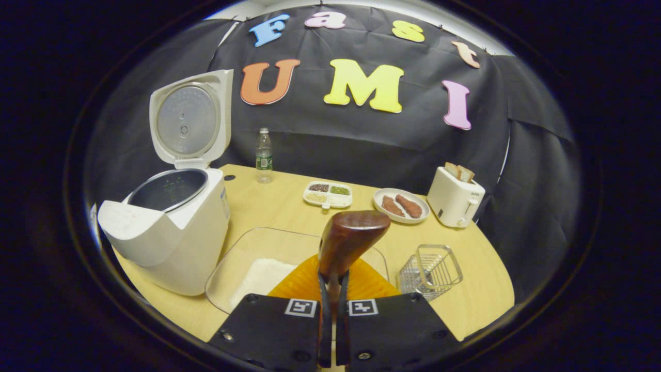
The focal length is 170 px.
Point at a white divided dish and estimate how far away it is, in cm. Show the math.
Pixel: (328, 195)
Opposite edges: (302, 195), (352, 195)
Size in the image = 352 - 302 = 50 px
Real size: about 17.1 cm
Depth = focal length * real size / size in the image = 170 * 17.1 / 50 = 58.1 cm
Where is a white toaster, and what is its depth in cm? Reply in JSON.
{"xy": [455, 197], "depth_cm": 39.7}
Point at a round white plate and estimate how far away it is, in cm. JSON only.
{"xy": [401, 205], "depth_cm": 53.8}
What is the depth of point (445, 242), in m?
0.361
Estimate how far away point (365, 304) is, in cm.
6.3
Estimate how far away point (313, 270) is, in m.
0.112
